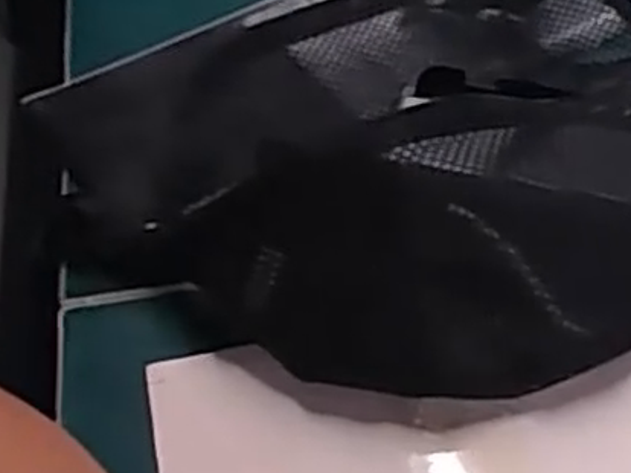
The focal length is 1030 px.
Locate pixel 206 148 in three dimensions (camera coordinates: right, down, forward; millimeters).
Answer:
(-47, -38, 451)

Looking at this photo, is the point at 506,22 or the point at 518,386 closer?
the point at 518,386

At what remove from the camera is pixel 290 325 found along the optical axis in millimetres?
416

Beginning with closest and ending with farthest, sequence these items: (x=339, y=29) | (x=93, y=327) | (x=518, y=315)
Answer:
(x=518, y=315), (x=93, y=327), (x=339, y=29)

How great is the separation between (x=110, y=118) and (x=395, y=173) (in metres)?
0.181

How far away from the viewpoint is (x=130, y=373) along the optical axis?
0.417 m

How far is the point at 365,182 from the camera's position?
380 millimetres

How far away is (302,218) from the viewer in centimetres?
39.4

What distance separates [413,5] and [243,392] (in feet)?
0.800

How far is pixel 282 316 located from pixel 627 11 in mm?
260

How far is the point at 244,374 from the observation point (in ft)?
1.347

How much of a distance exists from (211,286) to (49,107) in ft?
0.470

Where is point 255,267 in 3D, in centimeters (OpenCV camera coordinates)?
(-2.3, 1.2, 41.0)

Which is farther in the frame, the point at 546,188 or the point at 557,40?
the point at 557,40

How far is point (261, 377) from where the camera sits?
1.343 feet

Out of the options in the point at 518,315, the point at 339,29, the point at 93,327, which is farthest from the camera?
the point at 339,29

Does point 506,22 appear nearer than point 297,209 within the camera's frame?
No

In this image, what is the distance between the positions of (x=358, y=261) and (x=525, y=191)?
2.74 inches

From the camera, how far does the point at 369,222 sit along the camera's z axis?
1.272 feet

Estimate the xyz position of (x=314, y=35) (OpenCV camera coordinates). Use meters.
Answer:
(0.000, -0.102, 0.524)

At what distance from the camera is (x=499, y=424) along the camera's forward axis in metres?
0.388

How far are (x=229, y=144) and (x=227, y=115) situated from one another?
0.023 meters

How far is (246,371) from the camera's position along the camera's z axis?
411 mm
